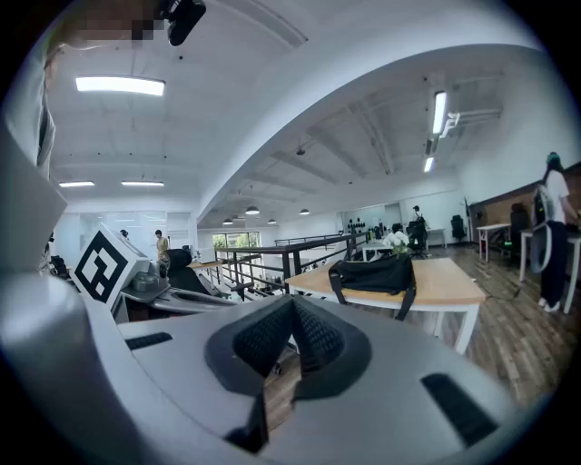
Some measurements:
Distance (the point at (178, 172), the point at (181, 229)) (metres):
2.033
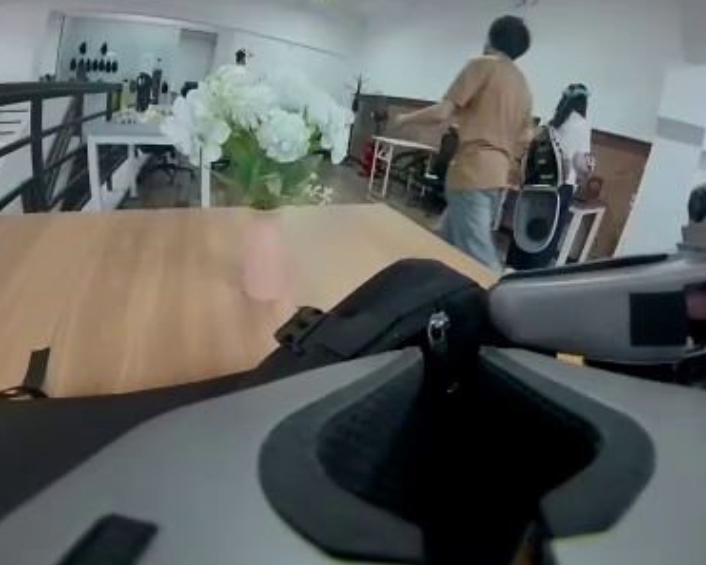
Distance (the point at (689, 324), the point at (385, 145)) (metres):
3.988
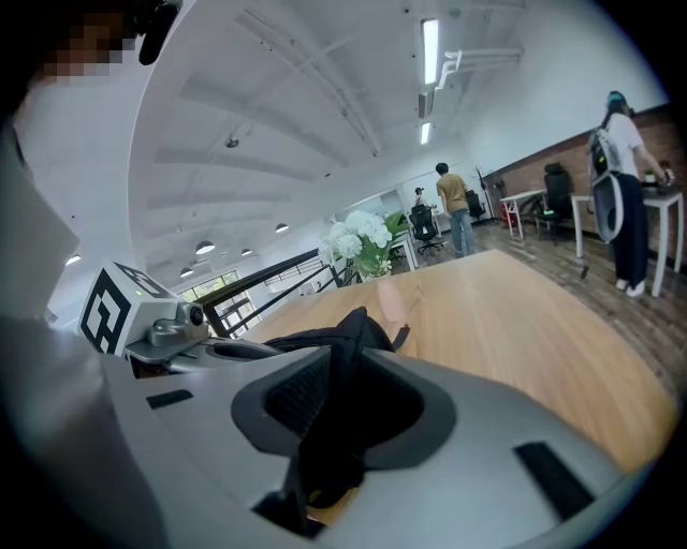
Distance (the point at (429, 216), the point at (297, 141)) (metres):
3.500
